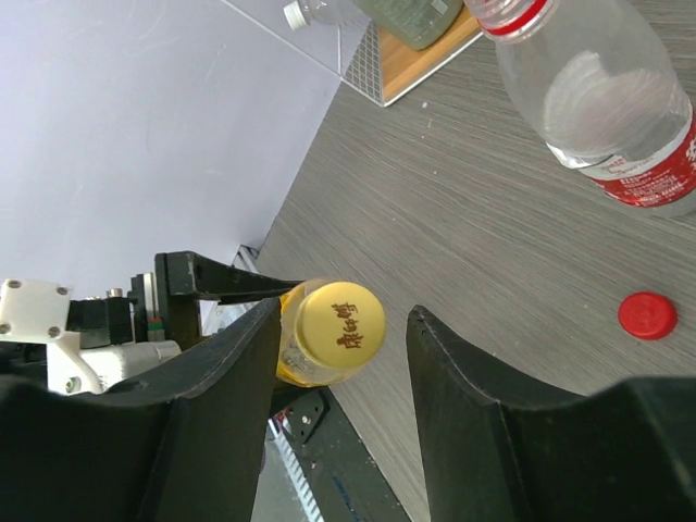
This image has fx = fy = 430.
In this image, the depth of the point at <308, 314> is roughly 14.4 cm.
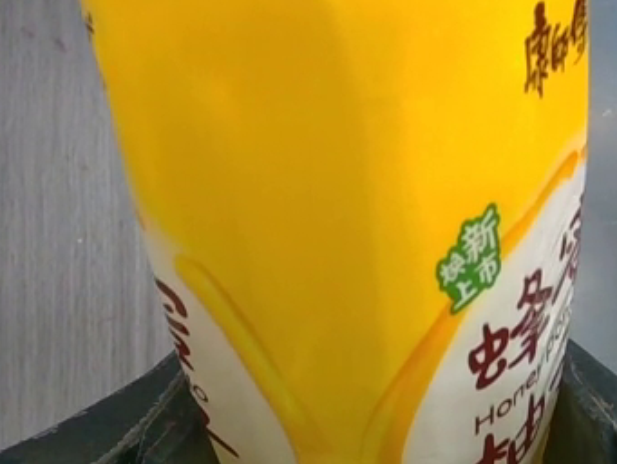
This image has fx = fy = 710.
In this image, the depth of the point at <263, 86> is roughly 6.3 cm.
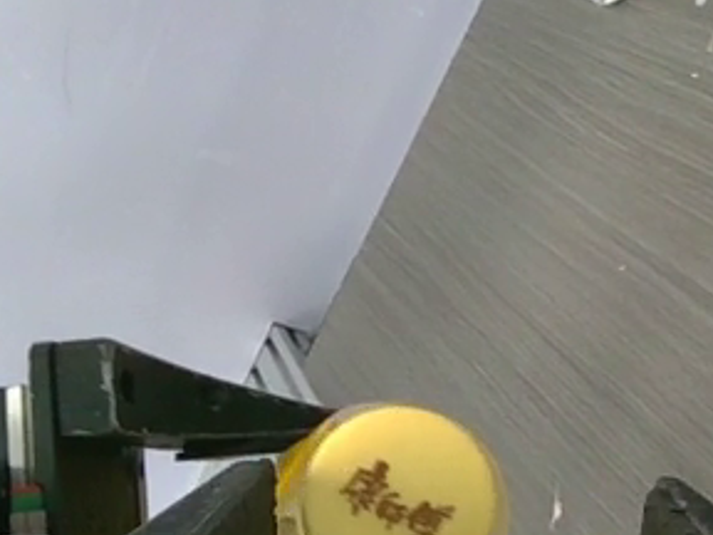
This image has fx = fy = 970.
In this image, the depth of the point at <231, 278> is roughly 80.2 cm.
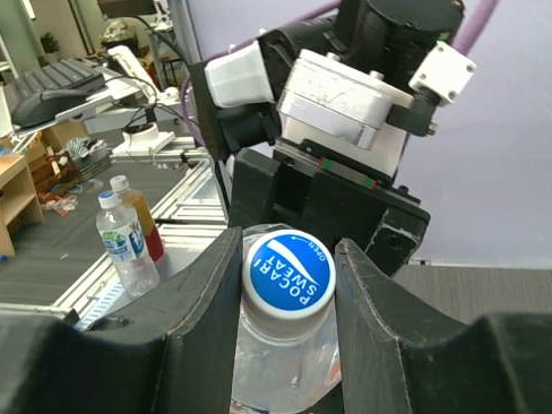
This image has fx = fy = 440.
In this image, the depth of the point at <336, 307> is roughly 13.0 cm.
